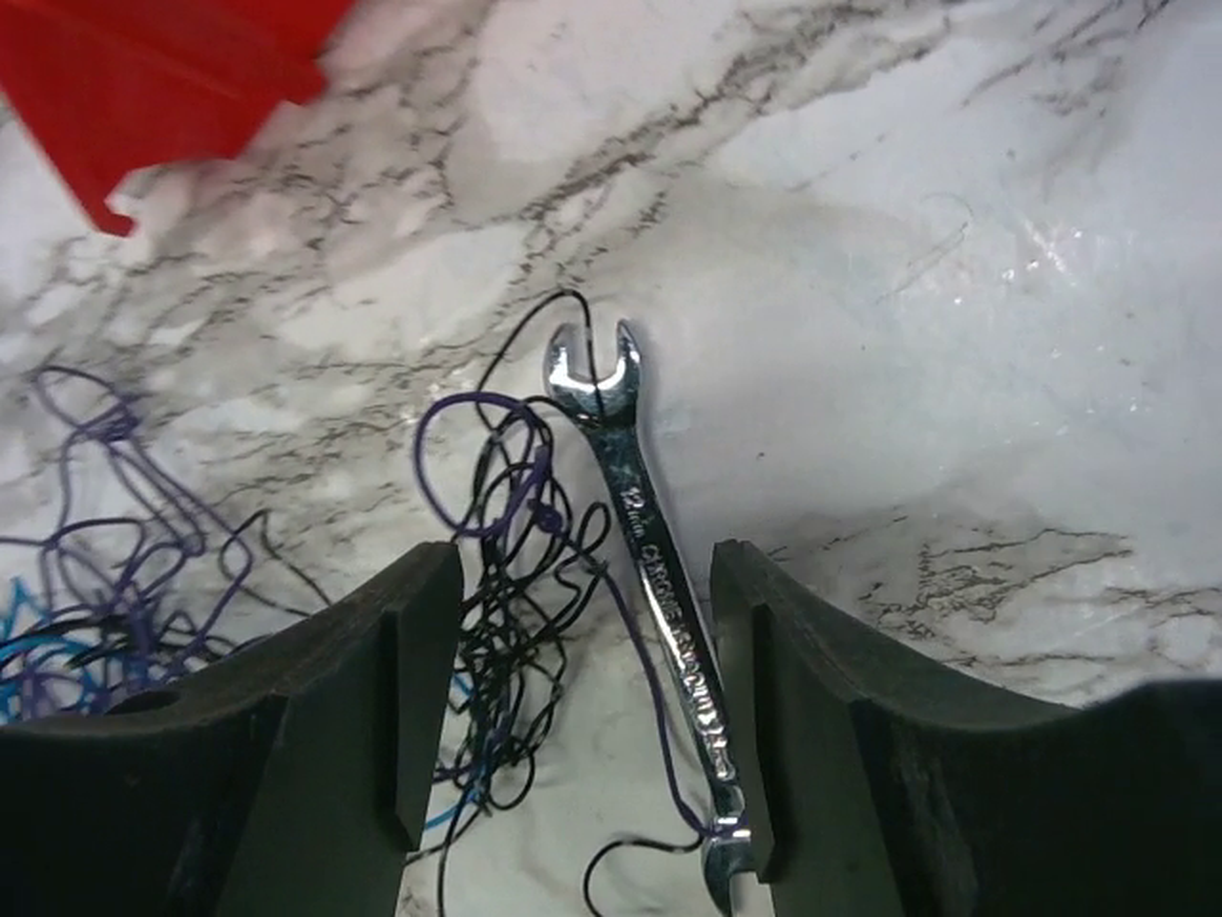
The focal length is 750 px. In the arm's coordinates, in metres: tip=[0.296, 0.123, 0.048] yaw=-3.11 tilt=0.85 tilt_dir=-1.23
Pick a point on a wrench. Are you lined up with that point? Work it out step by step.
Wrench: at (608, 425)
Going straight down, the gripper lands at: (627, 539)
Gap right in the picture ≈ -0.004 m
Gap up in the picture ≈ 0.026 m
Picture right, in the arm's axes = (cos(yaw), sin(yaw)) = (cos(-3.11), sin(-3.11)) = (-1.000, -0.032)
Picture up, in the arm's axes = (-sin(yaw), cos(yaw)) = (0.032, -1.000)
Move = gap right * picture right + gap up * picture up = -0.004 * (-1.000, -0.032) + 0.026 * (0.032, -1.000) = (0.005, -0.026) m
Goal = tip + move = (0.296, 0.123) + (0.005, -0.026) = (0.301, 0.097) m
Length of the move = sqrt(0.005^2 + (-0.026)^2) = 0.026 m
Lined up (within 0.02 m)? 0.026 >= 0.02, so no
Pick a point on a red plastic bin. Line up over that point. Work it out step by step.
Red plastic bin: at (121, 86)
Going straight down, the gripper lands at: (627, 539)
Gap right in the picture ≈ -0.094 m
Gap up in the picture ≈ 0.098 m
Picture right, in the arm's axes = (cos(yaw), sin(yaw)) = (cos(-3.11), sin(-3.11)) = (-1.000, -0.032)
Picture up, in the arm's axes = (-sin(yaw), cos(yaw)) = (0.032, -1.000)
Move = gap right * picture right + gap up * picture up = -0.094 * (-1.000, -0.032) + 0.098 * (0.032, -1.000) = (0.097, -0.095) m
Goal = tip + move = (0.296, 0.123) + (0.097, -0.095) = (0.393, 0.028) m
Length of the move = sqrt(0.097^2 + (-0.095)^2) = 0.136 m
Lined up before moving (within 0.02 m)? 0.136 >= 0.02, so no
